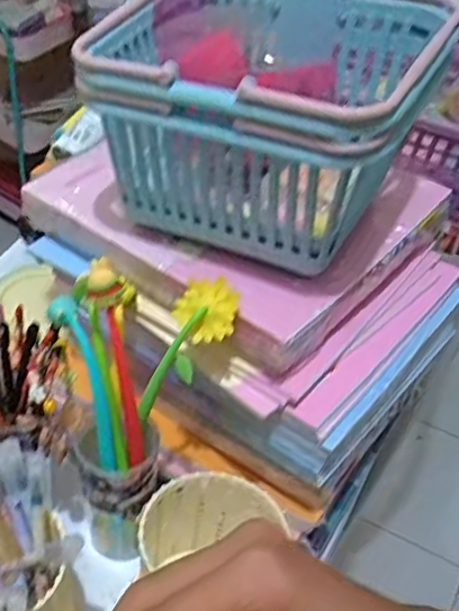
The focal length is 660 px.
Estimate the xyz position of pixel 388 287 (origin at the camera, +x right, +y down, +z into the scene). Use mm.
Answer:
(92, -7, 429)

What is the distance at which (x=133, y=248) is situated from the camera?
40.2cm

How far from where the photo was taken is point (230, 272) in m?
0.386

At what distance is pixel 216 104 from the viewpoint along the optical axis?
315 millimetres

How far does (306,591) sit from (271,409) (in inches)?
5.59

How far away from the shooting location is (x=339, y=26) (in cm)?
39.6

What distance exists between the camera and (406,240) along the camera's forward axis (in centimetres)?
41.6

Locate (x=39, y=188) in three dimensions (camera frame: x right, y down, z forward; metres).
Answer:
(-0.123, -0.073, 0.438)

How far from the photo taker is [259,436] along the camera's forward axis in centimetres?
39.1

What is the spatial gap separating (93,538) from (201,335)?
19.2 cm

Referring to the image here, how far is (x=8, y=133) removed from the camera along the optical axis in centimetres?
209.2

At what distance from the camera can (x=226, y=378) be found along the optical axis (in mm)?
380

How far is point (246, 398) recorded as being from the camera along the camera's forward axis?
37.2 centimetres

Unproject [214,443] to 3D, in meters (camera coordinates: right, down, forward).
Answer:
(-0.010, 0.094, 0.441)
